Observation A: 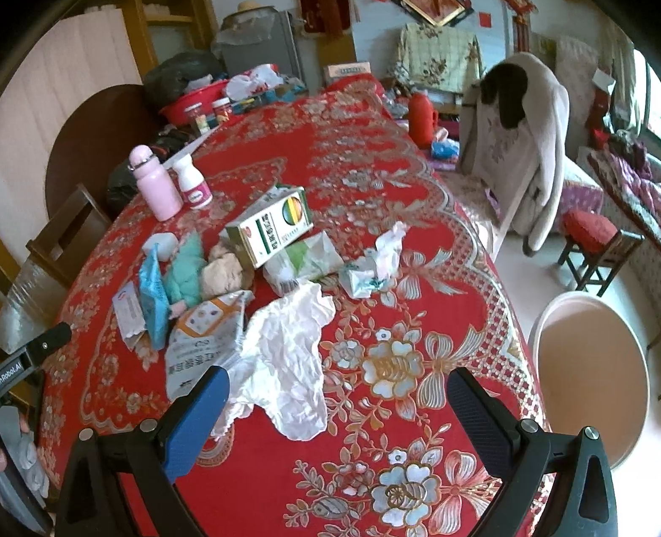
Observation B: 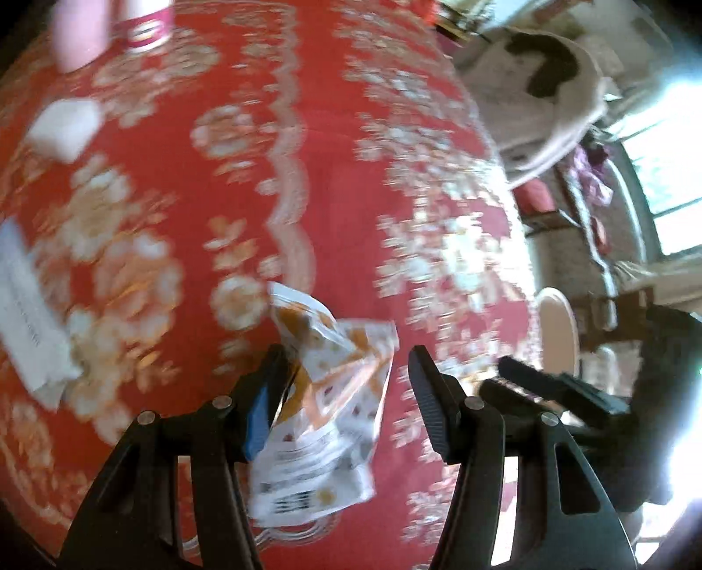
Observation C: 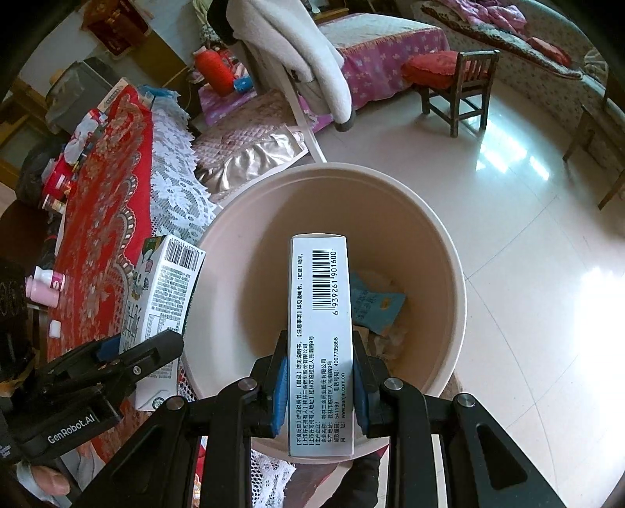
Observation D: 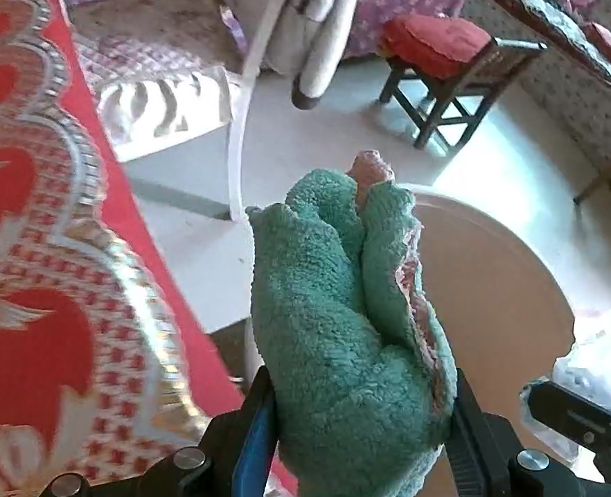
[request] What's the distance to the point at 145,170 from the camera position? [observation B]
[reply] Approximately 0.123 metres
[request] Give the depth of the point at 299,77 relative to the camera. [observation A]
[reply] Approximately 1.626 metres
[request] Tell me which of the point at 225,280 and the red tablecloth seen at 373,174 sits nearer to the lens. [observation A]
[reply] The point at 225,280
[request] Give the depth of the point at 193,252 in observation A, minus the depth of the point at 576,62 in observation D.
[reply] -1.292 metres
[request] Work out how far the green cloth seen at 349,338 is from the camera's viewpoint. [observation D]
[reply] Approximately 0.102 metres
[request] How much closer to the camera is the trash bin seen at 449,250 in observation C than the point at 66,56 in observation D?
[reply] 0.116 metres
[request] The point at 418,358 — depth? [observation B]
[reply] Approximately 0.106 metres
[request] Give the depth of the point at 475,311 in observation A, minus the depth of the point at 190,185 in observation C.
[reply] -0.253 metres
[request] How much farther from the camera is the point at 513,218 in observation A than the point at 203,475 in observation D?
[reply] 0.618 metres
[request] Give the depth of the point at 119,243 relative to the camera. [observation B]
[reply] Approximately 0.111 metres
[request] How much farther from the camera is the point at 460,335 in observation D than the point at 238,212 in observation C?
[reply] 0.173 metres
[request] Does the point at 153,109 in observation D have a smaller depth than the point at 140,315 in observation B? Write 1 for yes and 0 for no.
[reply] 0
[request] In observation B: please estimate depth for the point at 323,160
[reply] Approximately 0.174 metres
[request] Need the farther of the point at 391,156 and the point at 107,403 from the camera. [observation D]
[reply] The point at 391,156
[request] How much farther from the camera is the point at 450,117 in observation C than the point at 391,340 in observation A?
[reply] 0.613 metres
